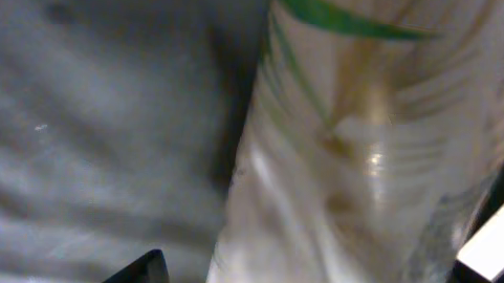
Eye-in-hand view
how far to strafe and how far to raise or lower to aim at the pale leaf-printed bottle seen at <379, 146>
21 mm right and 36 mm up should do it.
